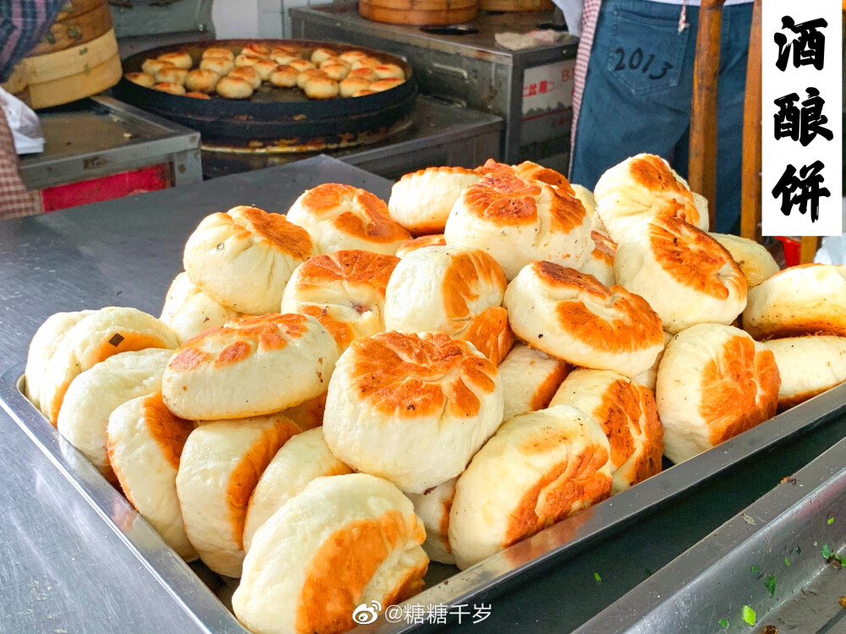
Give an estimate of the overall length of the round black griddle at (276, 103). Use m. 0.67 meters
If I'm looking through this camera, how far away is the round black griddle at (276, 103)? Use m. 2.69 meters
